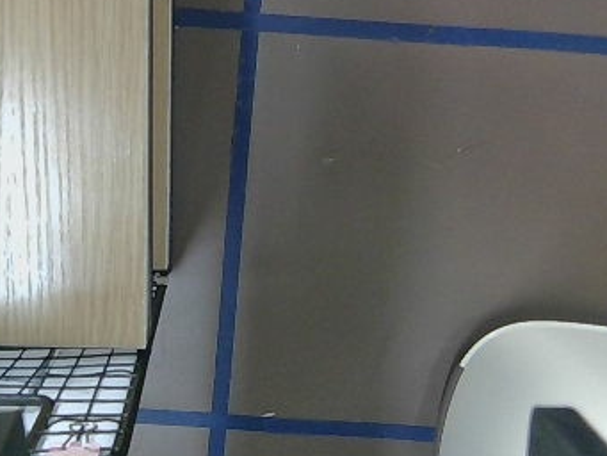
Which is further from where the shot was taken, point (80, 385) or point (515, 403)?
point (515, 403)

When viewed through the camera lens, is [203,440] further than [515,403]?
Yes

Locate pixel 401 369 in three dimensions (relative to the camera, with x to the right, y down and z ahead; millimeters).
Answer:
(58, 85, 503)

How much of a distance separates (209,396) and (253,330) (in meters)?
0.048

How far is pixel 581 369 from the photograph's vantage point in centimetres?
42.4

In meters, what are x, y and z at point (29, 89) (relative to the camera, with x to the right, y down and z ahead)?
(-0.130, -0.066, 0.379)

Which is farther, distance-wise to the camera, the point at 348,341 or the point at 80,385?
the point at 348,341

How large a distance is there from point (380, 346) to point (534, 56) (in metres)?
0.190

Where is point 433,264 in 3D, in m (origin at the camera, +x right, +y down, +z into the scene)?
(0.076, 0.022, 0.497)

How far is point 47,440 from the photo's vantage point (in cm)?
31.4

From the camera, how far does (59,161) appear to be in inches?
15.19

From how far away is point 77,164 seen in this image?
15.29 inches

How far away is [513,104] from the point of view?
49.0cm

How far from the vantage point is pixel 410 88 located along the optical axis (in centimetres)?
48.2

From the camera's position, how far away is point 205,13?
45.9 cm

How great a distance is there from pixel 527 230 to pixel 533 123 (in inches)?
2.45

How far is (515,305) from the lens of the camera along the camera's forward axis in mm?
506

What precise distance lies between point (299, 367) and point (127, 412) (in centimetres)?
17.6

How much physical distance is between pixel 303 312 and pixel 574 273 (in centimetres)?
16.1

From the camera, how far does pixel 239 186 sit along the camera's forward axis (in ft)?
1.561

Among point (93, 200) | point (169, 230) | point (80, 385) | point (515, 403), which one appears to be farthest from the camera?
point (169, 230)

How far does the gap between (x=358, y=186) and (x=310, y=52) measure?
0.082 meters

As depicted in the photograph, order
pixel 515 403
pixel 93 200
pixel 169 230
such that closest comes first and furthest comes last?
1. pixel 93 200
2. pixel 515 403
3. pixel 169 230
